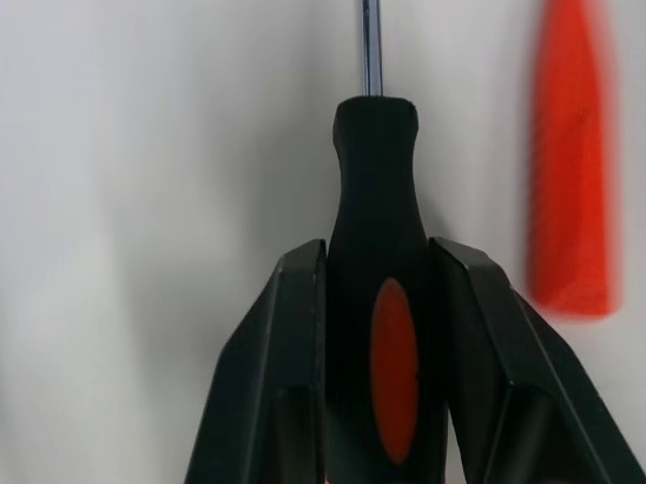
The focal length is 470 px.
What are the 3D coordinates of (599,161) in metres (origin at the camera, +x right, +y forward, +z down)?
(0.060, 0.098, -0.018)

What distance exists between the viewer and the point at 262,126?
10.7 centimetres

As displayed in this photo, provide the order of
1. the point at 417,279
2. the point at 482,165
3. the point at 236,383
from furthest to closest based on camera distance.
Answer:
the point at 482,165
the point at 417,279
the point at 236,383

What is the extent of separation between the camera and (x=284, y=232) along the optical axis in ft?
0.34

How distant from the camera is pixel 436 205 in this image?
0.10 metres

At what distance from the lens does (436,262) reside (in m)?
0.09

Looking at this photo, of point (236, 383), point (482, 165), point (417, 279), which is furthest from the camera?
point (482, 165)

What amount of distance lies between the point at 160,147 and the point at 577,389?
0.310 ft

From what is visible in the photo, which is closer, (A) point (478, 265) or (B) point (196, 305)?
(A) point (478, 265)

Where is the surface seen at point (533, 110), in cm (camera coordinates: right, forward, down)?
(4.8, 10.3, -3.0)

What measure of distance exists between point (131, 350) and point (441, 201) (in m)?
0.07

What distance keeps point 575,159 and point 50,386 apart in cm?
12.2

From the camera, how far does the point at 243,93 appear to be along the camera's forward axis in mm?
108

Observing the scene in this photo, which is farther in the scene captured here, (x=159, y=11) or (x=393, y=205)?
(x=159, y=11)

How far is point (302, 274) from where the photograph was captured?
0.247 ft

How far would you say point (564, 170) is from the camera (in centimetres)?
10.0

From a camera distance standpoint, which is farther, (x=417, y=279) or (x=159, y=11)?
(x=159, y=11)

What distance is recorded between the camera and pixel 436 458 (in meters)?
0.08

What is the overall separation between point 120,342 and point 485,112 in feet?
0.31

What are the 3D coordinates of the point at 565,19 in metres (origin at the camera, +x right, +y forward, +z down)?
(0.057, 0.106, -0.053)

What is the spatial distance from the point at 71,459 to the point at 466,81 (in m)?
0.12

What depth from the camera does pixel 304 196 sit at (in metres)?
0.10

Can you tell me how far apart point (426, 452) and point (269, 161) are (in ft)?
0.22
